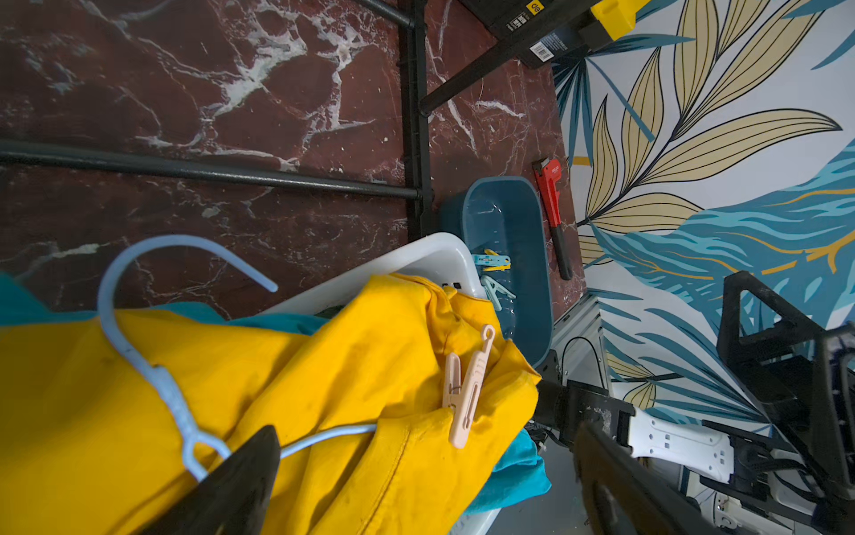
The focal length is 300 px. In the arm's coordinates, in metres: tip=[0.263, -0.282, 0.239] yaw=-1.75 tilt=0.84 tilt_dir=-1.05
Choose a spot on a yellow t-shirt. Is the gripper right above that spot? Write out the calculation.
Yellow t-shirt: at (93, 472)
Where the gripper would land: (327, 375)
Error right in the image ≈ -0.084 m
Error up in the image ≈ -0.018 m
Image right, in the arm's axes = (cos(yaw), sin(yaw)) = (cos(-1.75), sin(-1.75)) = (-0.178, -0.984)
Image up, in the arm's axes = (-sin(yaw), cos(yaw)) = (0.984, -0.178)
Move = error right × image right + error up × image up = -0.084 × (-0.178, -0.984) + (-0.018) × (0.984, -0.178) = (-0.003, 0.086) m
New position = tip + move = (0.263, -0.282) + (-0.003, 0.086) = (0.260, -0.196) m
Length of the move = √((-0.003)² + 0.086²) = 0.086 m
Lined up (within 0.02 m)? 0.086 ≥ 0.02, so no
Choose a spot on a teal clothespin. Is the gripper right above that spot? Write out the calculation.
Teal clothespin: at (494, 288)
Where the gripper would land: (327, 375)
Error right in the image ≈ 0.300 m
Error up in the image ≈ 0.032 m
Image right, in the arm's axes = (cos(yaw), sin(yaw)) = (cos(-1.75), sin(-1.75)) = (-0.178, -0.984)
Image up, in the arm's axes = (-sin(yaw), cos(yaw)) = (0.984, -0.178)
Move = error right × image right + error up × image up = 0.300 × (-0.178, -0.984) + 0.032 × (0.984, -0.178) = (-0.022, -0.301) m
New position = tip + move = (0.263, -0.282) + (-0.022, -0.301) = (0.241, -0.583) m
Length of the move = √((-0.022)² + (-0.301)²) = 0.302 m
Lined up (within 0.02 m)? 0.302 ≥ 0.02, so no
